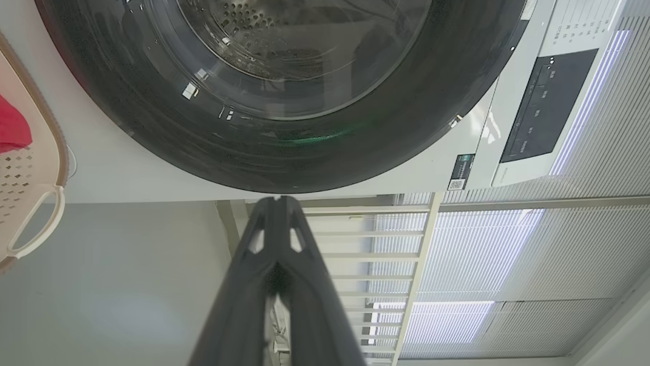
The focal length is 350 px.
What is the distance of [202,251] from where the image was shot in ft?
4.824

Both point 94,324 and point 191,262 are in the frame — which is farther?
point 191,262

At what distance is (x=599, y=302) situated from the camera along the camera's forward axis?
252.9 cm

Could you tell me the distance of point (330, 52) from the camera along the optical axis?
42.3 centimetres

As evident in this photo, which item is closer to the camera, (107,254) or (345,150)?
(345,150)

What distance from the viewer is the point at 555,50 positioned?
43.5 cm

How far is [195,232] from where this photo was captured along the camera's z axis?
139.3 cm

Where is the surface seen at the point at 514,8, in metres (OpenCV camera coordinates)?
(0.180, -0.165, 0.347)

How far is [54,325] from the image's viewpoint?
58.9 cm

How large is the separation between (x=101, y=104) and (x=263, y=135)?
19.8 centimetres

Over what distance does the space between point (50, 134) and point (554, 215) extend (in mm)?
2230

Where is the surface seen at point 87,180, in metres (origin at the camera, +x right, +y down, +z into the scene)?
(-0.380, -0.002, 0.509)

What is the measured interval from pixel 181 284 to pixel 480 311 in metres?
2.158

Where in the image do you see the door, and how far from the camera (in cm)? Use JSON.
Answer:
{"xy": [460, 79], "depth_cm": 39.5}

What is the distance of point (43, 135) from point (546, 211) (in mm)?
2185

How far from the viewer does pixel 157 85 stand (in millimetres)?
383

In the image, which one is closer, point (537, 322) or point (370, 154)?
point (370, 154)

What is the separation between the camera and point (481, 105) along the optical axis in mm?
473
